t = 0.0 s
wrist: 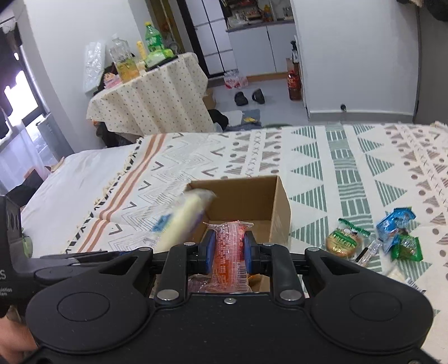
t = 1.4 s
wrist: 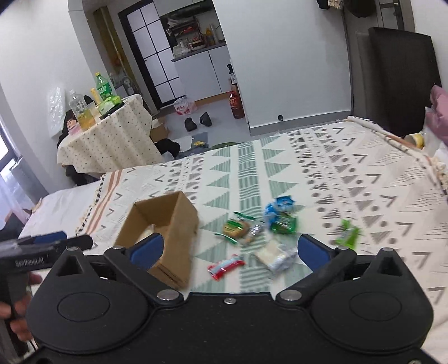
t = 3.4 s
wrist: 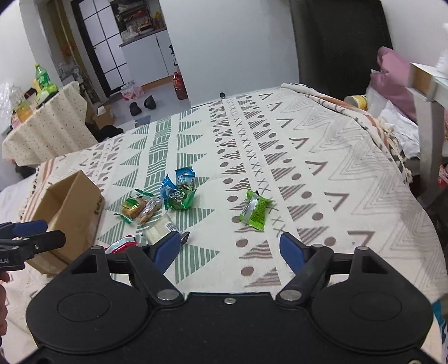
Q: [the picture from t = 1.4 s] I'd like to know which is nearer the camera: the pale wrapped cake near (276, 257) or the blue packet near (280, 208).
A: the pale wrapped cake
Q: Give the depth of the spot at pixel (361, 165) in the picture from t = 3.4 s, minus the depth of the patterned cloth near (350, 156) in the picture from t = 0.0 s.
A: -103 mm
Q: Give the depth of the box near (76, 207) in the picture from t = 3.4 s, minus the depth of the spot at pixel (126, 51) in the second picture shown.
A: -2304 mm
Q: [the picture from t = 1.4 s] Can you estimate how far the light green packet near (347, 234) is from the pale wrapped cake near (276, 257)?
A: about 144 mm
